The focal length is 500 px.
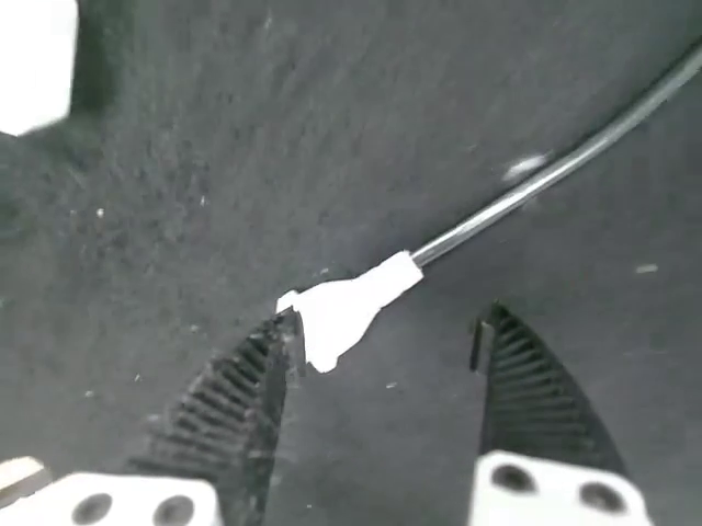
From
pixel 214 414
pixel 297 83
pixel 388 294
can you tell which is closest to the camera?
pixel 214 414

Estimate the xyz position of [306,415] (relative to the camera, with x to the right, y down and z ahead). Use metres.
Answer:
(-0.013, 0.054, 0.168)

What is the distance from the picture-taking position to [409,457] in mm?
176

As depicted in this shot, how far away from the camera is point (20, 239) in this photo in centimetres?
14.2

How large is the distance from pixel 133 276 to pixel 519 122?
11.5 cm

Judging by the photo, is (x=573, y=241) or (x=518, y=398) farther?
(x=573, y=241)

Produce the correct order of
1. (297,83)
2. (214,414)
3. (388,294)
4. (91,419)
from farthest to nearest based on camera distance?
(91,419) → (388,294) → (297,83) → (214,414)

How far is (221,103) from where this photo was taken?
0.125m

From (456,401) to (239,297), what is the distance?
7.9 centimetres

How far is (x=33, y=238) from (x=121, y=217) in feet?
0.089

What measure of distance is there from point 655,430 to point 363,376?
0.335 ft

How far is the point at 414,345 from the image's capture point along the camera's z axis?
0.511 ft

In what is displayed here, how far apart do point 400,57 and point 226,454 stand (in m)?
0.095

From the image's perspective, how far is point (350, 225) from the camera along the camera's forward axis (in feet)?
0.455

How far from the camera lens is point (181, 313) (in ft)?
0.498

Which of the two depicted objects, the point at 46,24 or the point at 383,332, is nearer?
the point at 46,24

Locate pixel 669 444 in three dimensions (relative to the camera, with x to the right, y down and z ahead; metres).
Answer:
(0.113, 0.065, 0.173)

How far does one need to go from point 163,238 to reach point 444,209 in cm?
7.9

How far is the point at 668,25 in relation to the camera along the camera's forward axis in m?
0.117

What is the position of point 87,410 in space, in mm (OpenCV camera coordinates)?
(-86, 52, 168)

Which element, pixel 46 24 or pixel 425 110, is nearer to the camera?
pixel 46 24

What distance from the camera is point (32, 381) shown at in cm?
16.3

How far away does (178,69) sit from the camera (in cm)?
12.2
